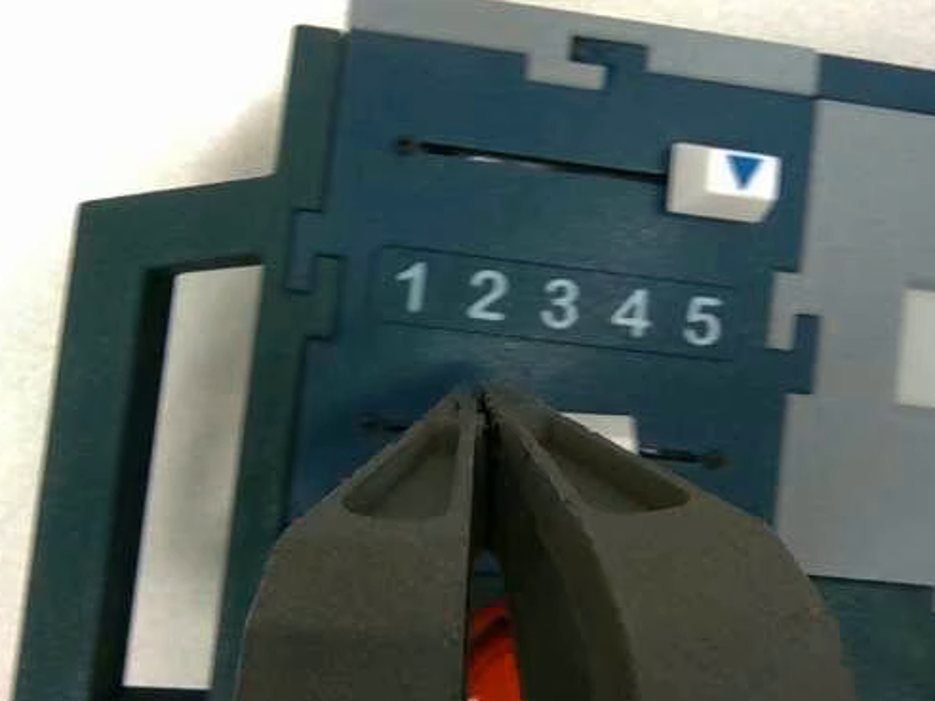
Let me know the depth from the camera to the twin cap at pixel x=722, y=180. I'd estimate 15.4 cm.
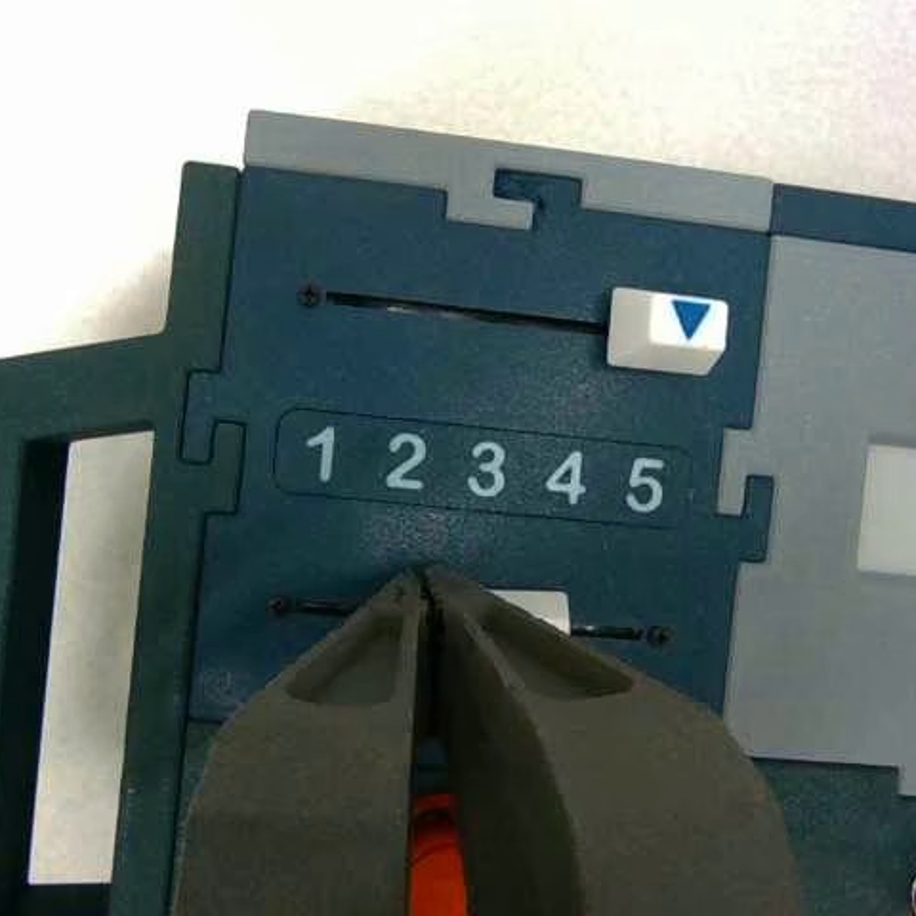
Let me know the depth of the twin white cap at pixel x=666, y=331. I'd estimate 13.7 cm.
